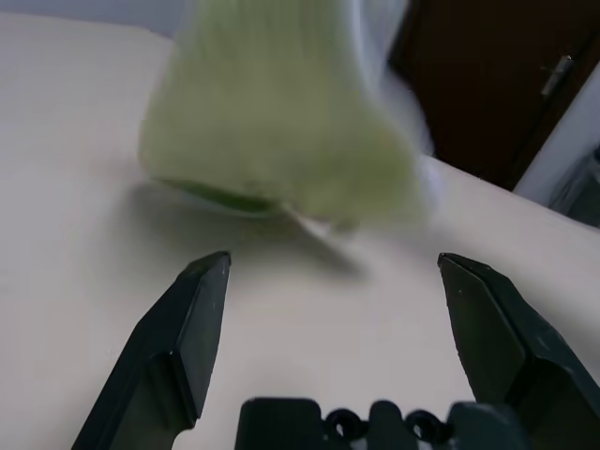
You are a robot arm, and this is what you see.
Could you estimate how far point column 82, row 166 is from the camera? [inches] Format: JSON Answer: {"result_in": 14.4}
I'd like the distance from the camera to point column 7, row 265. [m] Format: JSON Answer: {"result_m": 0.241}
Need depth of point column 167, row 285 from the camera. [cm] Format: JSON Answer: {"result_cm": 26.3}
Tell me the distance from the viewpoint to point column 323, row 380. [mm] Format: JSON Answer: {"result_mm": 227}
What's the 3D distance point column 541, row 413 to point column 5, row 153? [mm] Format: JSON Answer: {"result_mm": 444}
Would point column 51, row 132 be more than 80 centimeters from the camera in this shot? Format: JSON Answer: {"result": false}
